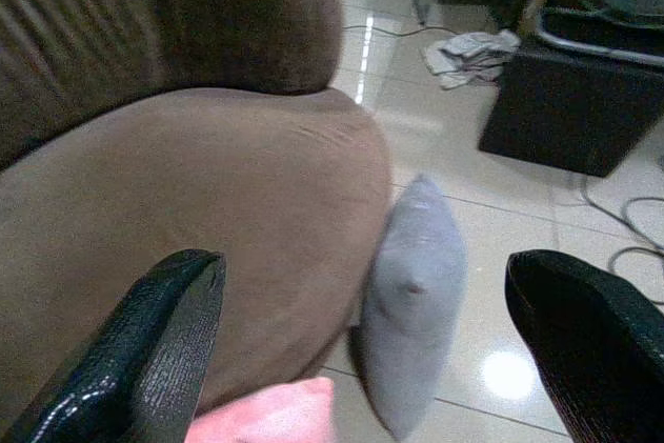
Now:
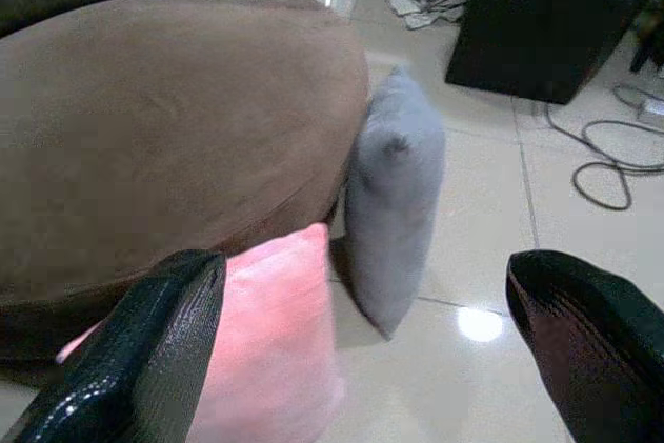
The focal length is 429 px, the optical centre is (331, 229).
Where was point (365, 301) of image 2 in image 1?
[379, 406]
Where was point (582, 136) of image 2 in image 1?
[622, 215]
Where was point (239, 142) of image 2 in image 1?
[252, 284]
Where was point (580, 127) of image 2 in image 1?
[620, 204]
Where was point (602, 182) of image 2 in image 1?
[641, 271]
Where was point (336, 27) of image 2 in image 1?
[360, 132]
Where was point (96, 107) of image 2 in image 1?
[117, 242]
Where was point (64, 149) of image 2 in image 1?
[84, 293]
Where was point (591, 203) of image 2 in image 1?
hidden
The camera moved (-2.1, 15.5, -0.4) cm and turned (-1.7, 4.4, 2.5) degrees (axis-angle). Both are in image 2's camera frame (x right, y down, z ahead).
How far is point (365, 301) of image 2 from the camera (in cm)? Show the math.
In image 1: (379, 406)
Lens distortion: small
Without the rotation = (379, 406) rotated by (1.7, -4.4, -2.5) degrees = (353, 389)
Parallax in y = 389 - 301 = 88 px
Pixels from centre = 389 - 229 = 160 px
Depth = (focal length * move down - pixels from centre * move ahead) / parallax = (429 * 15.5 - 160 * (-0.4)) / 88 = (6649.5 - (-64)) / 88 = 6713.5 / 88 = 76.3 cm
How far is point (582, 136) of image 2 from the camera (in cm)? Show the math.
In image 1: (622, 215)
Lens distortion: small
Without the rotation = (622, 215) rotated by (1.7, -4.4, -2.5) degrees = (576, 192)
Parallax in y = 192 - 136 = 56 px
Pixels from centre = 192 - 229 = -37 px
Depth = (focal length * move down - pixels from centre * move ahead) / parallax = (429 * 15.5 - (-37) * (-0.4)) / 56 = (6649.5 - 14.8) / 56 = 6634.7 / 56 = 118.5 cm
